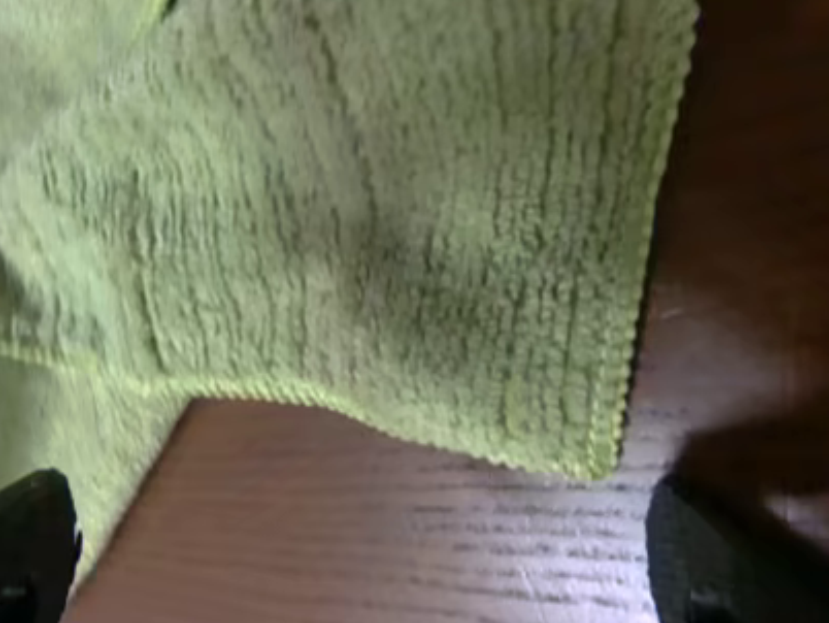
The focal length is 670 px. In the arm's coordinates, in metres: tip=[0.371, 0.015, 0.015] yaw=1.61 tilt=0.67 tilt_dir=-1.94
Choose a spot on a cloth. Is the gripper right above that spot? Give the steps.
Cloth: pixel (271, 135)
Spot straight below the gripper: (446, 459)
Gap right in the image: about -0.027 m
Gap up in the image: about 0.054 m
Image right, in the arm's axes = (cos(yaw), sin(yaw)) = (cos(1.61), sin(1.61)) = (-0.039, 0.999)
Image up, in the arm's axes = (-sin(yaw), cos(yaw)) = (-0.999, -0.039)
Move = gap right * image right + gap up * image up = -0.027 * (-0.039, 0.999) + 0.054 * (-0.999, -0.039) = (-0.053, -0.029) m
Target = tip + move = (0.371, 0.015) + (-0.053, -0.029) = (0.318, -0.014) m
Distance to move = sqrt((-0.053)^2 + (-0.029)^2) = 0.060 m
Lined up (within 0.02 m)? 0.060 >= 0.02, so no
